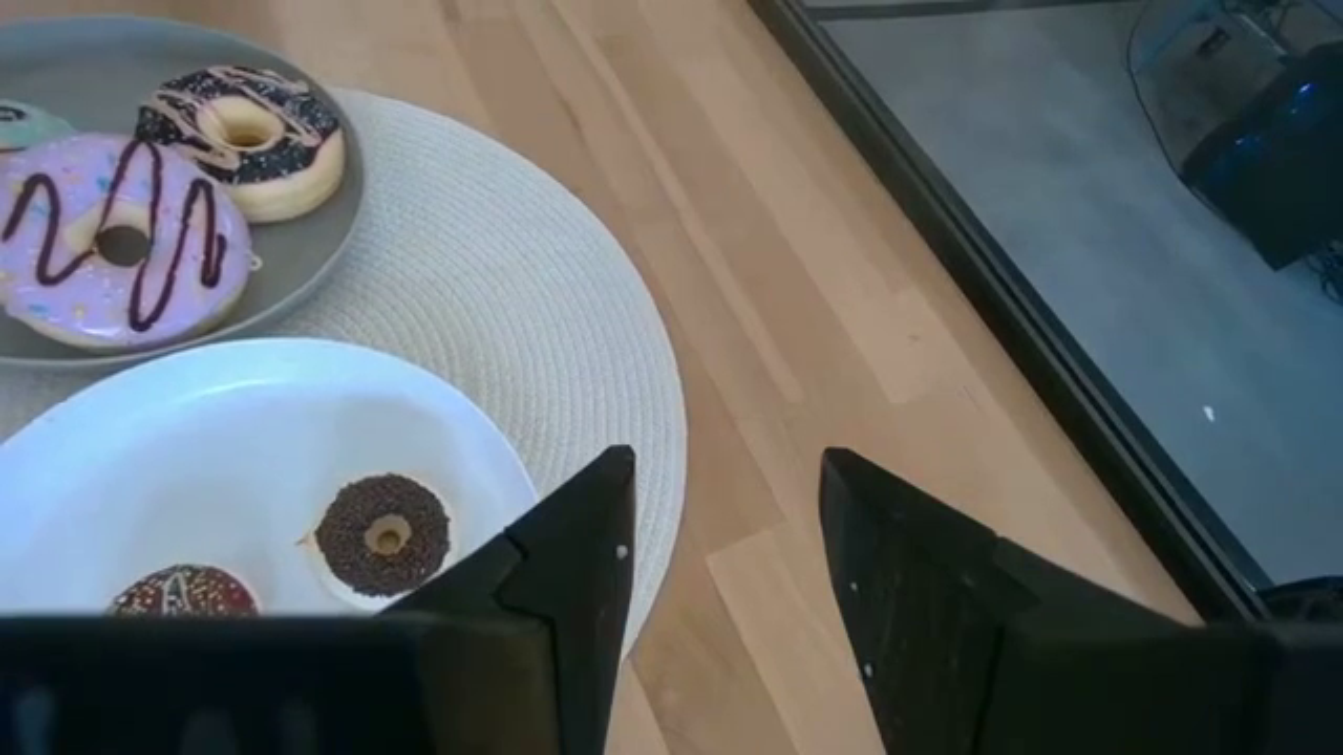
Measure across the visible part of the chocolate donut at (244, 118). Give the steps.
Actual size ≈ 8.3 cm
Edge pixels: (178, 78), (332, 191)
Size in the image = √((332 - 178)² + (191 - 78)²) = 191 px
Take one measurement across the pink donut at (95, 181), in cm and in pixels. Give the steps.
Actual size ≈ 8.0 cm
Edge pixels: (125, 139), (125, 349)
Size in the image = 349 - 139 = 210 px
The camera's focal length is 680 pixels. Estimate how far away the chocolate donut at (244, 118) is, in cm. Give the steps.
Distance from the camera = focal length · actual size / size in the image = 680 · 8.3 / 191 = 29.5 cm
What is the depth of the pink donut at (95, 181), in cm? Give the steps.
Distance from the camera = focal length · actual size / size in the image = 680 · 8.0 / 210 = 25.9 cm
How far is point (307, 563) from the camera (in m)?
0.246
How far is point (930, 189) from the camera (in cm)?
45.5
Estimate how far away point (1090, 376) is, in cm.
41.1
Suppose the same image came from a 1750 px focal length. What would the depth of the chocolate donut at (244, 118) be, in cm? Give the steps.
Distance from the camera = focal length · actual size / size in the image = 1750 · 8.3 / 191 = 76.0 cm
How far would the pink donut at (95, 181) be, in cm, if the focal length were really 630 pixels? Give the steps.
Distance from the camera = focal length · actual size / size in the image = 630 · 8.0 / 210 = 24.0 cm
